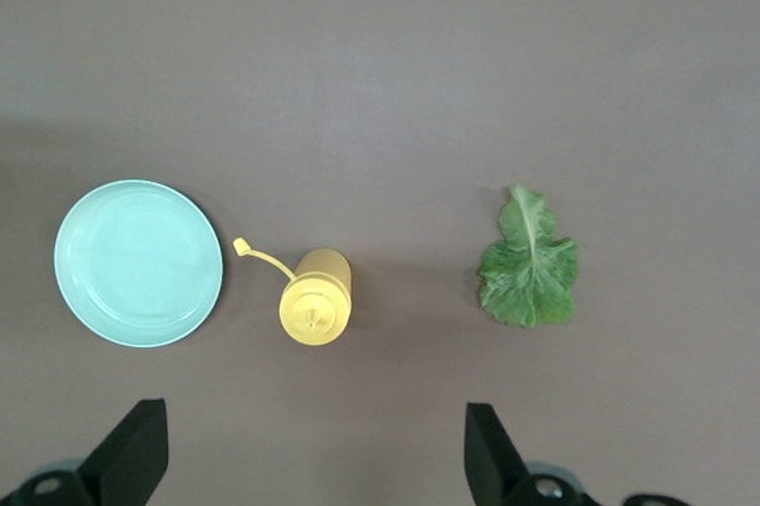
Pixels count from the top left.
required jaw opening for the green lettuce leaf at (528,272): 106 mm
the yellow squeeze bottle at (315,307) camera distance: 445 mm
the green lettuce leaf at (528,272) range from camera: 585 mm
